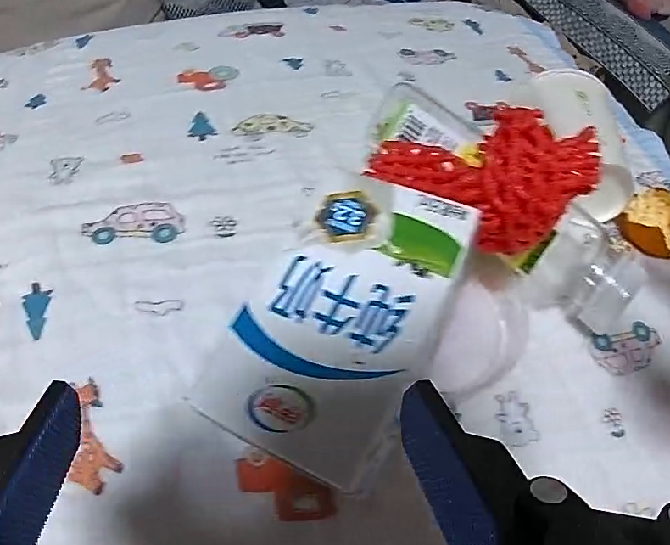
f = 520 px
lens-to-spot at pixel x=470, y=10 distance: 50.4 centimetres.
lens-to-spot at pixel x=368, y=62 distance: 39.6 centimetres.
lens-to-spot at pixel x=555, y=369 distance: 23.6 centimetres.
